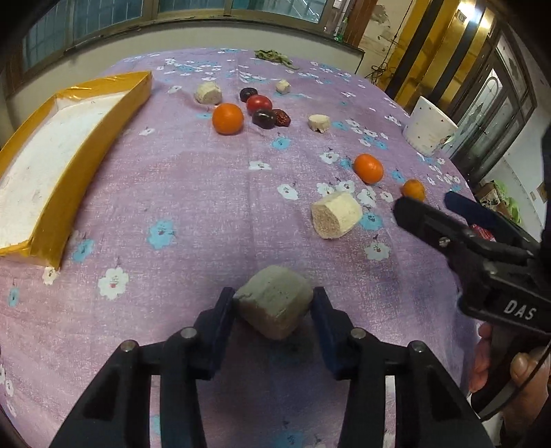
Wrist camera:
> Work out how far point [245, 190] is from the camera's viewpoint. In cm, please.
Roughly 17.1 centimetres.
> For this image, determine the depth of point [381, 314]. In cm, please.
Roughly 13.8 centimetres from the viewpoint.
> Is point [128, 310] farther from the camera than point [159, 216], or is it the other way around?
Point [159, 216] is farther.
